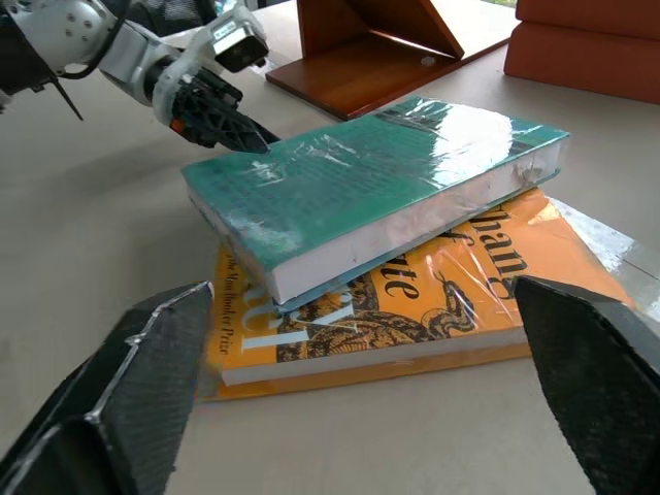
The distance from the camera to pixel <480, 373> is 8.7 inches.
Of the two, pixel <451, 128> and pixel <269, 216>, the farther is pixel <451, 128>.
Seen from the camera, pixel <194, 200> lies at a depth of 11.7 inches.
